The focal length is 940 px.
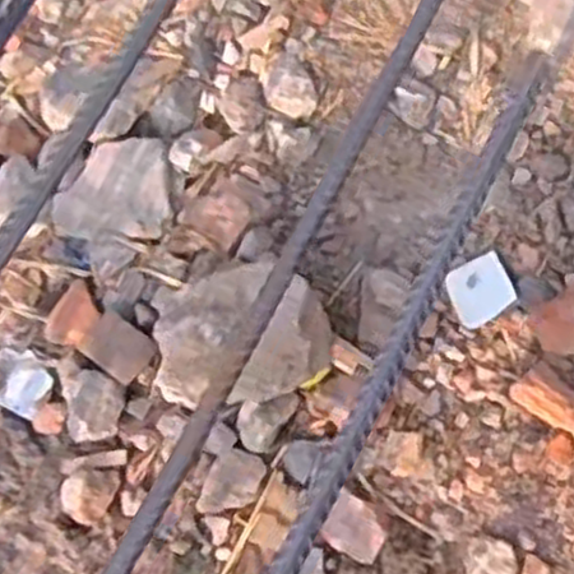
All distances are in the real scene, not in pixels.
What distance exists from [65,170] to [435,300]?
0.24 metres

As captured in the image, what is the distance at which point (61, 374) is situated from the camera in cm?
57.6

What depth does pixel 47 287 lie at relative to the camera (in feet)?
1.94

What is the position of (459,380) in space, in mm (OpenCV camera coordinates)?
(100, 53, 541)

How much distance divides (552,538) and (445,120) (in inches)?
9.88

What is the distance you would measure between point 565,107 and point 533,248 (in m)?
0.09

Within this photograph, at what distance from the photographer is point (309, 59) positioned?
600 mm

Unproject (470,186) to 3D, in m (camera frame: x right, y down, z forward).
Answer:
(0.111, -0.061, 0.557)

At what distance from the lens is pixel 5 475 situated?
574 millimetres

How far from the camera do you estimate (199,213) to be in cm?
58.1

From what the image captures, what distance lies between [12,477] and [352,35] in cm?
33.6

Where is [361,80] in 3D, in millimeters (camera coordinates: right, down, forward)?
(48, -132, 592)

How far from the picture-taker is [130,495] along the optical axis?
0.55 m

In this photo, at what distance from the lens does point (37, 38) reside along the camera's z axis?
0.63 metres

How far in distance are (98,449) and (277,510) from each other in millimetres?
111

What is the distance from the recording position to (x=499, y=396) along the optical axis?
1.754 feet

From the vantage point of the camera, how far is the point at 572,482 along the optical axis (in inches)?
20.49

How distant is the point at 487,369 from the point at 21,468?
27.4 cm
